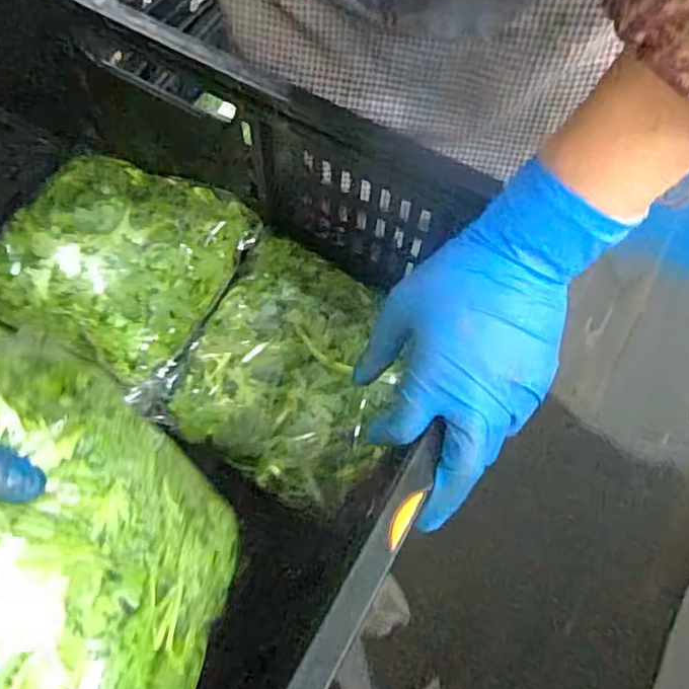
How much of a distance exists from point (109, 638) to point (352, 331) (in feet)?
0.962

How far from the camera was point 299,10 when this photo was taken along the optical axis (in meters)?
0.475

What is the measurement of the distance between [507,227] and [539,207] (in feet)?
0.057

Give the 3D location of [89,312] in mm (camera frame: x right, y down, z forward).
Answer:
(-187, -24, 464)

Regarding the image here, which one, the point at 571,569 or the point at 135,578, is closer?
the point at 135,578

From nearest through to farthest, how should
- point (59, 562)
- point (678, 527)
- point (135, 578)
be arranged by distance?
point (59, 562), point (135, 578), point (678, 527)

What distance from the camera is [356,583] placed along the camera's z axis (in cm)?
29.1

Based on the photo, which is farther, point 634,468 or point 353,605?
point 634,468

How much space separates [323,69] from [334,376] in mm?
249

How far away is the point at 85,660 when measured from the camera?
246mm

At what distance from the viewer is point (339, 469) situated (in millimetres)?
463

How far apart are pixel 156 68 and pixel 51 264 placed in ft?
0.722

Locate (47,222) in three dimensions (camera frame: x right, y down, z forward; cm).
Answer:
(-23.6, -9.7, 49.9)

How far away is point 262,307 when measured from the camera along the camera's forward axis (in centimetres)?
49.7

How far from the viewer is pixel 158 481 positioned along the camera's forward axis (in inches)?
12.46

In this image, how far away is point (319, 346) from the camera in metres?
0.488

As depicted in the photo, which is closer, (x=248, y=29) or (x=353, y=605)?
(x=353, y=605)

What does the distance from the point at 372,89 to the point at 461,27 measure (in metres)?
0.090

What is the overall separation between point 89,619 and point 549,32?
44.3 cm

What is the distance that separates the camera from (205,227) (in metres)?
0.519

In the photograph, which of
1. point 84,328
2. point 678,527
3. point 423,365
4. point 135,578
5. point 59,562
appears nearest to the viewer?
point 59,562

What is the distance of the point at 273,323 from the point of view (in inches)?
19.27

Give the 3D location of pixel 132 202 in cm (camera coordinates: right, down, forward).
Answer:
(-17.4, -11.7, 51.8)
